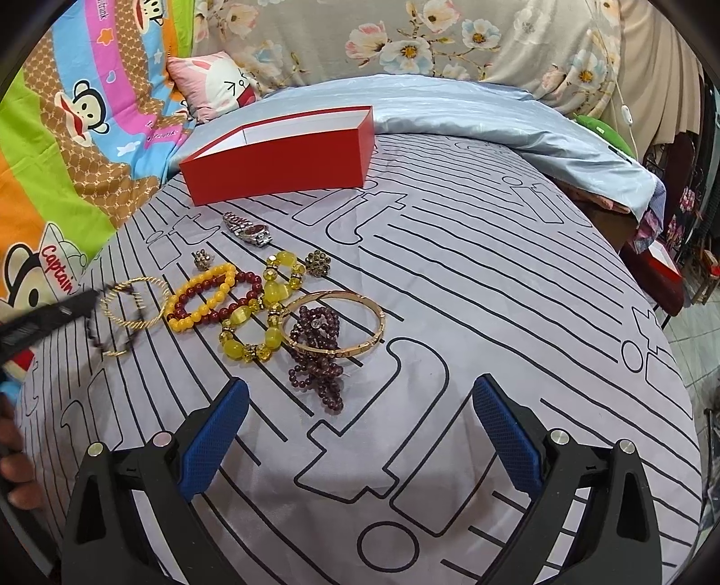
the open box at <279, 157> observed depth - 0.259 meters
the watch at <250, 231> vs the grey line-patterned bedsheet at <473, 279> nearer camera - the grey line-patterned bedsheet
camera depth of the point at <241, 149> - 0.248 meters
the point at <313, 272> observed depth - 0.191 meters
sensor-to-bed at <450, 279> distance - 0.179 meters
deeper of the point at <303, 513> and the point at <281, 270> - the point at <281, 270>
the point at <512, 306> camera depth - 0.159 meters
